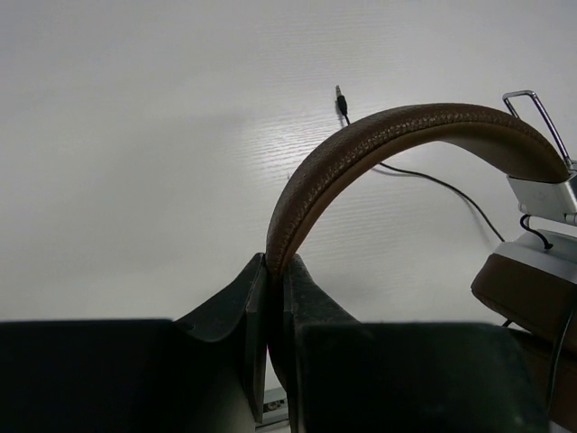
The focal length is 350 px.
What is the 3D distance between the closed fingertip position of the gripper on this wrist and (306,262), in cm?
18.5

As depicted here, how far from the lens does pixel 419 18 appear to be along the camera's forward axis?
38.1 cm

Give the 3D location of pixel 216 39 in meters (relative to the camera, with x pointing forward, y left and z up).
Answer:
(0.347, 0.073, 0.180)

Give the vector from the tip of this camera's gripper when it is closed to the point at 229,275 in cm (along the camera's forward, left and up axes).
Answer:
(17.1, 5.0, -3.3)

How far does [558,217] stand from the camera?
0.478 ft

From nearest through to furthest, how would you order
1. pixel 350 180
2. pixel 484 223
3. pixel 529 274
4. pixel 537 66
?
pixel 350 180, pixel 529 274, pixel 484 223, pixel 537 66

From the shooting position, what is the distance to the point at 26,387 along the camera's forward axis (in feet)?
0.100

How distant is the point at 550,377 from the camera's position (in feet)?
0.467

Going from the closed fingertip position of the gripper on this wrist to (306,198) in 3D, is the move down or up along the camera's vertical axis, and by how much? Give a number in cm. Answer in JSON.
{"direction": "up", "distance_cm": 2.4}

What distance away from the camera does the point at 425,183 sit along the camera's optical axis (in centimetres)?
35.7

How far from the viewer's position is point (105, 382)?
31 mm

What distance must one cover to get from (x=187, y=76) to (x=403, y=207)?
0.247 meters

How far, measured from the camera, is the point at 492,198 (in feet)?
1.198

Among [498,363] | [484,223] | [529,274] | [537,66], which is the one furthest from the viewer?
[537,66]

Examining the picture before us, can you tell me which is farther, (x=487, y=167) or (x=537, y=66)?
(x=537, y=66)

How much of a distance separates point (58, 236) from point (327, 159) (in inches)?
11.22

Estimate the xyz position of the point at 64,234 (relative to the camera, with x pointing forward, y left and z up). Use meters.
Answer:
(0.306, 0.198, -0.011)

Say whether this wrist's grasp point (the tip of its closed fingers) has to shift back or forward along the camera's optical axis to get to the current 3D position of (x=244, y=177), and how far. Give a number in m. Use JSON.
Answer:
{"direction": "forward", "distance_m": 0.184}

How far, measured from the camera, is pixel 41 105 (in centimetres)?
31.7

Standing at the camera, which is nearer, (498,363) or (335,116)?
(498,363)

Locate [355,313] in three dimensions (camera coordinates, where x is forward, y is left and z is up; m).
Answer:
(0.332, -0.061, -0.086)

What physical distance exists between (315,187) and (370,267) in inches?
9.34

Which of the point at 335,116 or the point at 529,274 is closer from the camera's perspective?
the point at 529,274

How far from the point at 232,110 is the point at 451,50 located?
0.248 m

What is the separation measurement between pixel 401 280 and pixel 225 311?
287mm

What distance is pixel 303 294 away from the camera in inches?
3.82

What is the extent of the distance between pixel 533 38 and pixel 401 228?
277 mm
